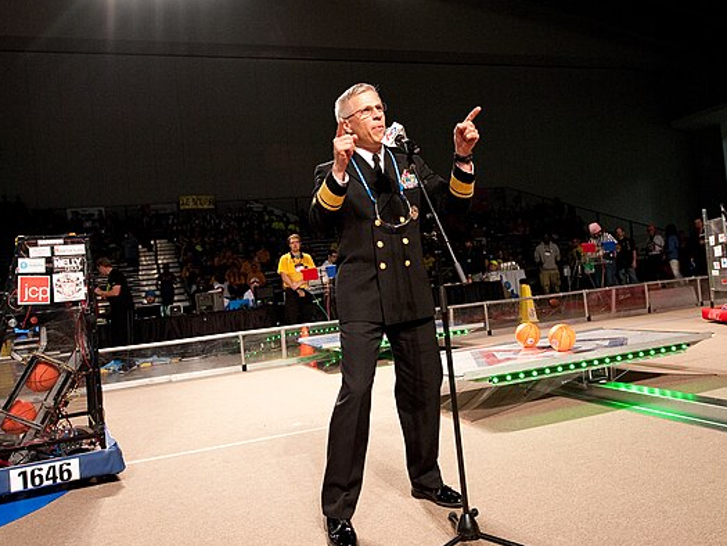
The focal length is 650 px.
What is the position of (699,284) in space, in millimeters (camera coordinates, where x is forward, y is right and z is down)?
(11873, 6135, 208)

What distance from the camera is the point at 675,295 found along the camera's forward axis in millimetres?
11716

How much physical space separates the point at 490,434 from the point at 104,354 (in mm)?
5669

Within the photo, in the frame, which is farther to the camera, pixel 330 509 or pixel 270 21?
pixel 270 21

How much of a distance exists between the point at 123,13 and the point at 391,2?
6.64 metres

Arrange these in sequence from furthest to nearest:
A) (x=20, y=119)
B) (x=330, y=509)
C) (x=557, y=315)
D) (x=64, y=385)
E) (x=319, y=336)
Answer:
(x=20, y=119) → (x=557, y=315) → (x=319, y=336) → (x=64, y=385) → (x=330, y=509)

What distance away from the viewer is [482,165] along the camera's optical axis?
63.0 feet

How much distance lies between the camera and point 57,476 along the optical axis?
3.55m

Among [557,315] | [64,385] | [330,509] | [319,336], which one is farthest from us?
[557,315]

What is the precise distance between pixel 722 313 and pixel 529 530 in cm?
749

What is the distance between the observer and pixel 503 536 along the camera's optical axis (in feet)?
7.95

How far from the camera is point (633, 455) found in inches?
130

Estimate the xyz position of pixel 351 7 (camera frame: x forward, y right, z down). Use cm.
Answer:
(1643, -32, -682)

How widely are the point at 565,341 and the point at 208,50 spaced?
1411cm

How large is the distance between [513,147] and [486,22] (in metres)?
3.83

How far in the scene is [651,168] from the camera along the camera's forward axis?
20.8m

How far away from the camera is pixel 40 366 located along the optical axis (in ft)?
12.4

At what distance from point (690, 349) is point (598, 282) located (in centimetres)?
813

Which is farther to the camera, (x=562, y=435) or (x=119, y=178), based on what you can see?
(x=119, y=178)

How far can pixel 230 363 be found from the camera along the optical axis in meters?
8.63

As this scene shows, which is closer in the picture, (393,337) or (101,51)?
(393,337)

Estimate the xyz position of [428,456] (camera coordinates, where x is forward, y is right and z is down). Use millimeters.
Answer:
(2785, 277, 782)

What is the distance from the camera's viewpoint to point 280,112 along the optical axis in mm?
17506
